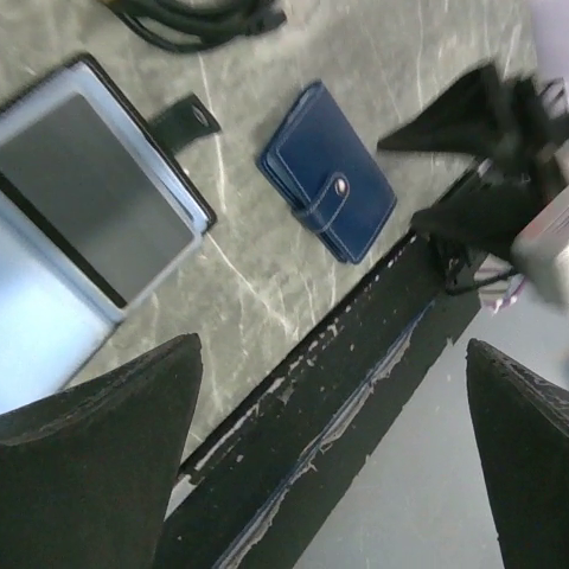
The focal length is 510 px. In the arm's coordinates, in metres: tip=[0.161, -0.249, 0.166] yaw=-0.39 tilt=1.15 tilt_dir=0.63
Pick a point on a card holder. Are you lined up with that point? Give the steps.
Card holder: at (318, 165)
Spot straight below the gripper: (110, 323)
Error right in the image ≈ 0.123 m
Error up in the image ≈ 0.096 m
Image right, in the arm's axes = (cos(yaw), sin(yaw)) = (cos(-0.39), sin(-0.39)) = (0.925, -0.380)
Image up, in the arm's axes = (-sin(yaw), cos(yaw)) = (0.380, 0.925)
Move = error right × image right + error up × image up = 0.123 × (0.925, -0.380) + 0.096 × (0.380, 0.925) = (0.150, 0.042) m
New position = tip + move = (0.161, -0.249) + (0.150, 0.042) = (0.311, -0.207) m
Distance to move = √(0.150² + 0.042²) = 0.156 m
Lined up (within 0.02 m)? 0.156 ≥ 0.02, so no
